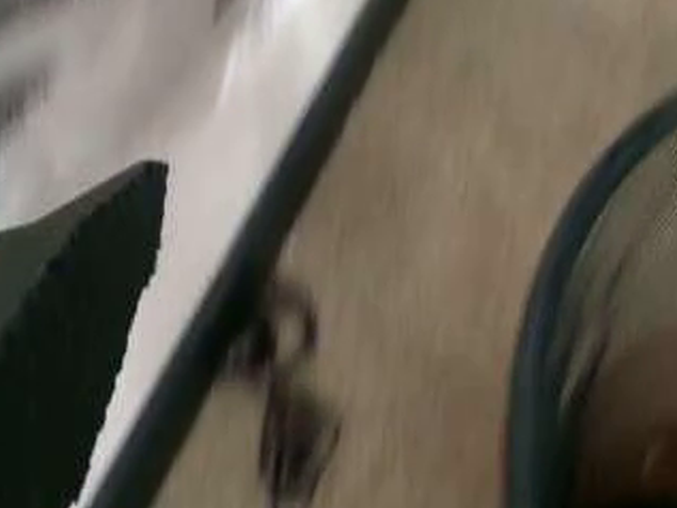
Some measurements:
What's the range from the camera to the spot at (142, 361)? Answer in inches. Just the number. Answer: 15.8
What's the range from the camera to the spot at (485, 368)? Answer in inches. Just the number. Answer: 17.9
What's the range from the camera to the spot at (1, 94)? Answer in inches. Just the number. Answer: 9.5
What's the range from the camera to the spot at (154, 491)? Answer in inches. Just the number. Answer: 17.4
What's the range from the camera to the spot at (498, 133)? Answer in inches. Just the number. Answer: 20.8
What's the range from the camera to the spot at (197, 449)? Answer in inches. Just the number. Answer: 17.9
